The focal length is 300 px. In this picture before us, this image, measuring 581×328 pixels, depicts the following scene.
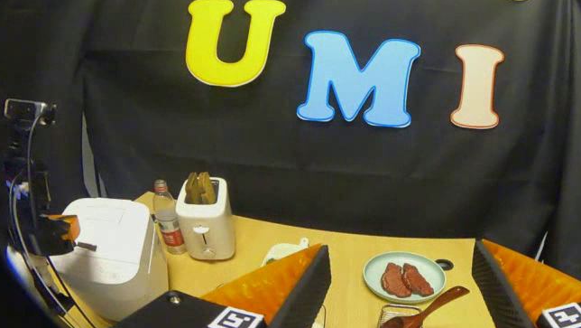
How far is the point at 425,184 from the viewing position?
0.847m

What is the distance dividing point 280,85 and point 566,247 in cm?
104.8

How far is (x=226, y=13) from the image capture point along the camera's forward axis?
2.540 feet

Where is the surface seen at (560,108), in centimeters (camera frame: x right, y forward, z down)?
(86.1, 63.6, -18.5)

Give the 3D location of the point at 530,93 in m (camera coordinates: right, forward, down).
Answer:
(0.758, 0.682, -0.248)

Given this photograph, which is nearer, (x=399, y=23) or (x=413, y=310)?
(x=413, y=310)

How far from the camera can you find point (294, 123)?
2.837 ft

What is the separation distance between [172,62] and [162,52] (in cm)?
5.9

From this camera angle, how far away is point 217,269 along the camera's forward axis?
674mm

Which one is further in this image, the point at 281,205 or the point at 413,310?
the point at 281,205

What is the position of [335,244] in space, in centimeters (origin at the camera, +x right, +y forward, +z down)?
(11.0, 78.8, 25.4)

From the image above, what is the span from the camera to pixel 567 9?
545 millimetres

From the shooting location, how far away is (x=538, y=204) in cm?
71.6

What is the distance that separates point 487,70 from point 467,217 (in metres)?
0.569

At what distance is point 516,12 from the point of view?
0.626 metres

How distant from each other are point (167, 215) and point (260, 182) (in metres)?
0.361

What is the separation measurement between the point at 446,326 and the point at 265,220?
0.664m

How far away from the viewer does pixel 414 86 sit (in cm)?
77.0

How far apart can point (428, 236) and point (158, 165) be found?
975 mm

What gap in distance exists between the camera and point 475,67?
711 millimetres
